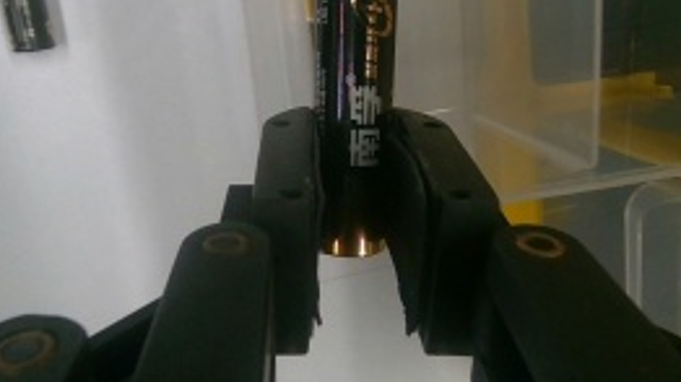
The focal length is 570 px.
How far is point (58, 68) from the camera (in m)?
0.207
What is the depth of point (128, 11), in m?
0.206
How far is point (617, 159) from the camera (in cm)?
15.2
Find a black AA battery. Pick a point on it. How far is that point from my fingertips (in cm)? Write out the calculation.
Where the fingertips would meet: pixel (350, 175), depth ≈ 11.2 cm
Black AA battery: pixel (354, 19), depth ≈ 10.1 cm
Forward = object depth - fingertip depth = 10.1 - 11.2 = -1.1 cm
Right of the fingertips ≈ 0.0 cm
Down from the fingertips ≈ -2.8 cm
Distance = √(forward² + right² + down²) = √((-1.1)² + 0.0² + (-2.8)²) = 3.0 cm
